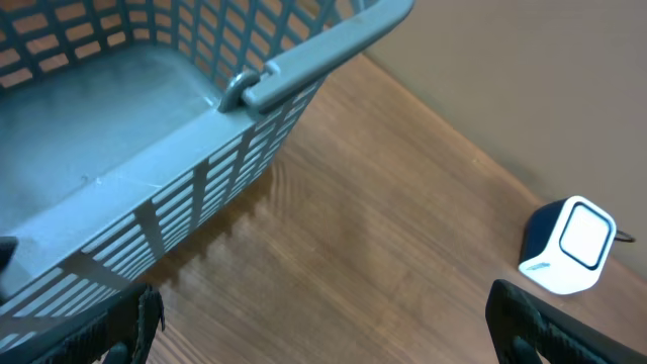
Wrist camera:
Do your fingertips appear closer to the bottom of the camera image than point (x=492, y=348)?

no

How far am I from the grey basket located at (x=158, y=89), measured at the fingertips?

0.392 m

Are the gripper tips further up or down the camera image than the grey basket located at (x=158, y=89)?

down

